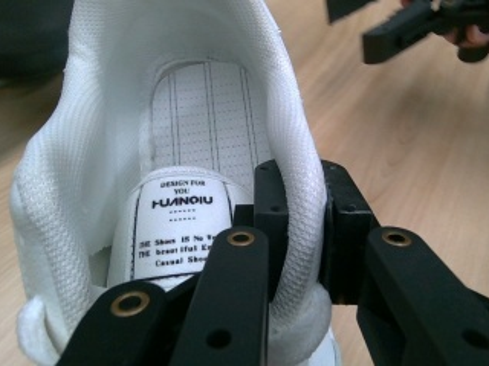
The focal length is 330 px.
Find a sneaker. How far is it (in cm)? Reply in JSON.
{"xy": [179, 112], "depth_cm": 16.8}
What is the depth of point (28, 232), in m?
0.084
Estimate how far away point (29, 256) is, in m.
0.086
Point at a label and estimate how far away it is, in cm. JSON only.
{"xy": [182, 217], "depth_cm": 11.6}
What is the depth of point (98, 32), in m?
0.115
